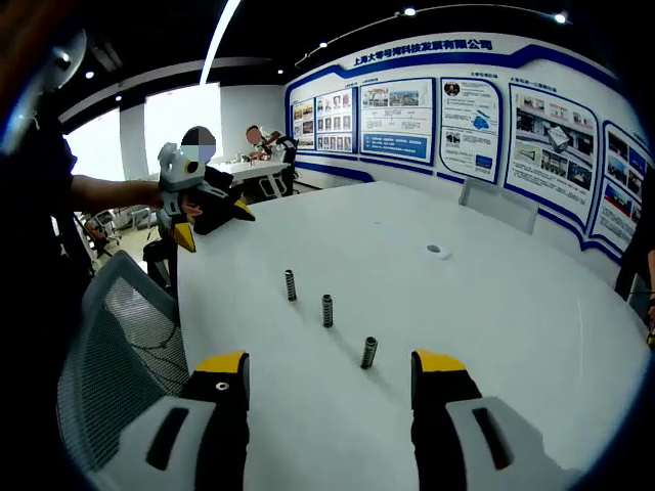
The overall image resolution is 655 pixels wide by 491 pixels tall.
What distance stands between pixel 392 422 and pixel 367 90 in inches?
126.95

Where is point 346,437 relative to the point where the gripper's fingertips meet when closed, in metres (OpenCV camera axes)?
(0.012, 0.136, 0.044)

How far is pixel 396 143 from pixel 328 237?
2329 mm

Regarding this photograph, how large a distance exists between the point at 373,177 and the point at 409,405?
2994 millimetres

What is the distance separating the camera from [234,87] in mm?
3206

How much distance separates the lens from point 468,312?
327 mm

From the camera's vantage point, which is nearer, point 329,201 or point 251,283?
point 251,283

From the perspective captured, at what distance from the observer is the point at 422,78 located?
1.64 metres

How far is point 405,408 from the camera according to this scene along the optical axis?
0.639ft

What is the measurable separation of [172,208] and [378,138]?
282.1cm

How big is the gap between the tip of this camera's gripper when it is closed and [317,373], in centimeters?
15.3

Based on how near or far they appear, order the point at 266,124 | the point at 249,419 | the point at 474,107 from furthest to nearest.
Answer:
the point at 266,124, the point at 474,107, the point at 249,419

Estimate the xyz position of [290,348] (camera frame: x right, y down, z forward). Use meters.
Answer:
(-0.058, 0.134, 0.280)

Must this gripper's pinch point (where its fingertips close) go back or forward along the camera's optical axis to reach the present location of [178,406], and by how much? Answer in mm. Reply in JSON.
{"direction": "back", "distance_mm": 79}

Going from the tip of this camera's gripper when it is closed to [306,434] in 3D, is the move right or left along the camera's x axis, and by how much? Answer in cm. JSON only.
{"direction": "left", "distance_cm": 3.1}

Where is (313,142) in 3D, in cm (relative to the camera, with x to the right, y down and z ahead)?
(-33.6, -210.1, 372.0)

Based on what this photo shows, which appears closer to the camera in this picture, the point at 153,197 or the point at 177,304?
the point at 153,197

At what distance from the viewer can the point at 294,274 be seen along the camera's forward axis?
0.44 meters

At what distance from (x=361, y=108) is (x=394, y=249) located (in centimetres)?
284.2

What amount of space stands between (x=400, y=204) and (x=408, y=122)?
1863 mm

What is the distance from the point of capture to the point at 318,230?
0.63 metres

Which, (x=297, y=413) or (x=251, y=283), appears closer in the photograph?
(x=297, y=413)

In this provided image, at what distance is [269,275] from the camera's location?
0.43 m

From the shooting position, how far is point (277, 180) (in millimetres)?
2461

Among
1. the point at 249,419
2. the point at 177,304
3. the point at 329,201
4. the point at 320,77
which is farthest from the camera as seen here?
the point at 320,77

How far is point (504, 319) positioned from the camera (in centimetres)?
29.7

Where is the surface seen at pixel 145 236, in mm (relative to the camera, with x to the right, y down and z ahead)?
(-2074, -184, 1751)
